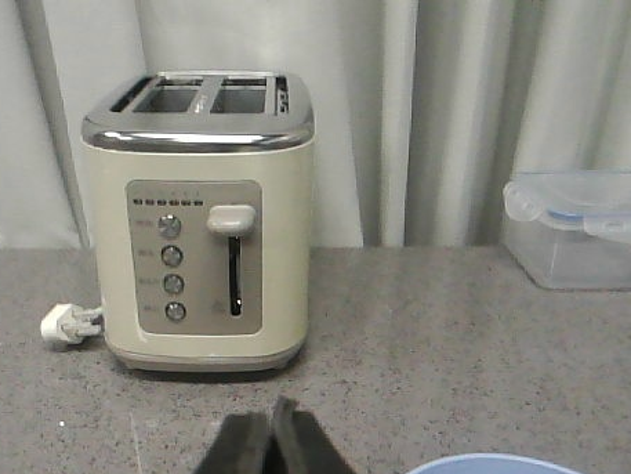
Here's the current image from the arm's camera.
With the gripper opened to 9 cm, will the cream toaster @ [200, 155] fit between the fingers?
no
Give me the depth of the cream toaster @ [200, 155]. Roughly is fine.
40 cm
